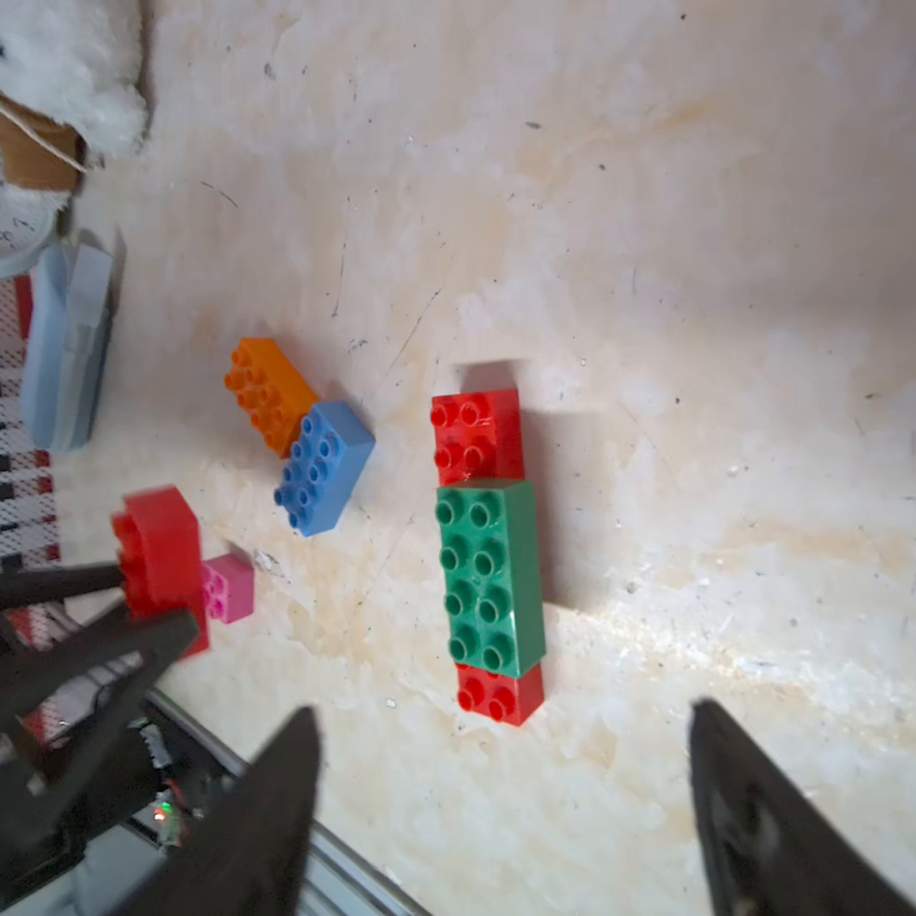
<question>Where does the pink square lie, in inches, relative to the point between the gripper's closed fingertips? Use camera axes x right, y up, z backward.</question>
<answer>(-7.0, -1.2, -10.2)</answer>
